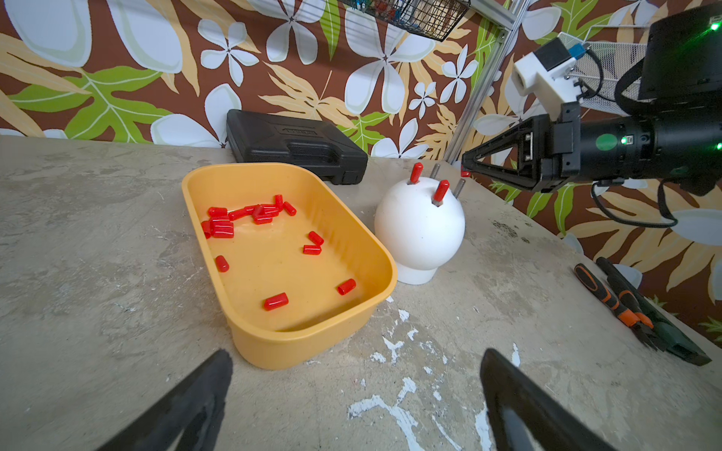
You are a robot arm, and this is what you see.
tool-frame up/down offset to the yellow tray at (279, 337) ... 5.2 centimeters down
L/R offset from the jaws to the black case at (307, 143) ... 9.4 centimeters left
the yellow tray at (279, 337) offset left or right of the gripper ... 5.2 centimeters left
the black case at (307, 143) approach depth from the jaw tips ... 41.3 centimeters
